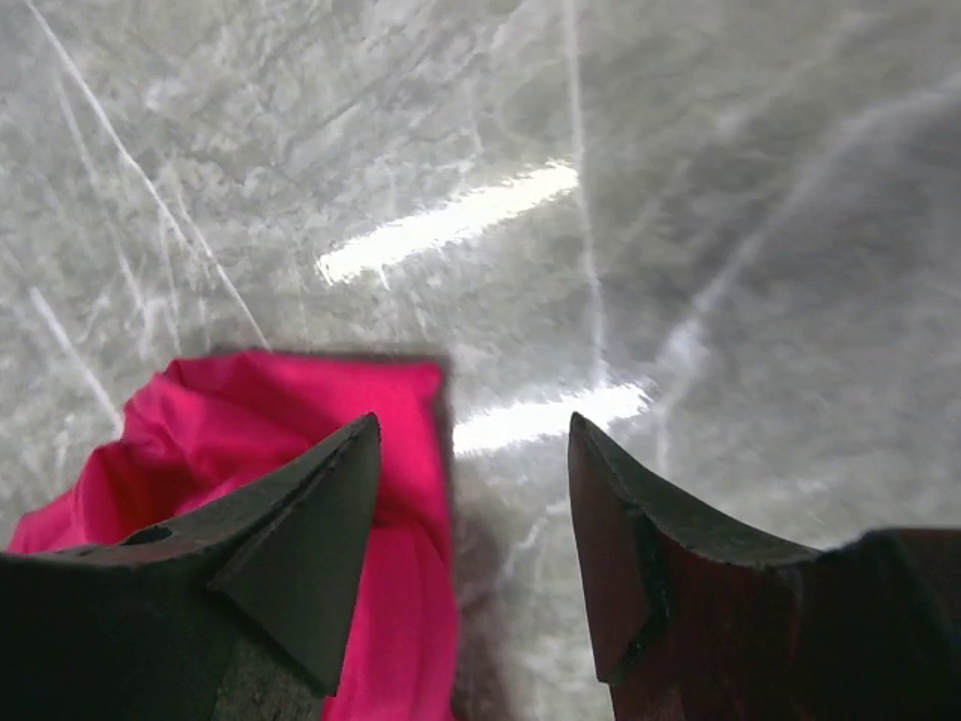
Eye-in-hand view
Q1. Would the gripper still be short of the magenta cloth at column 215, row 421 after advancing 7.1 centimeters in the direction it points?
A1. No

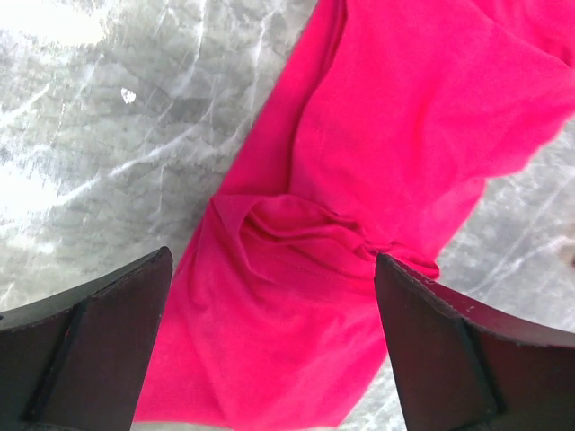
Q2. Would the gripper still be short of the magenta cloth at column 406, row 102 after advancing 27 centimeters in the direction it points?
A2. No

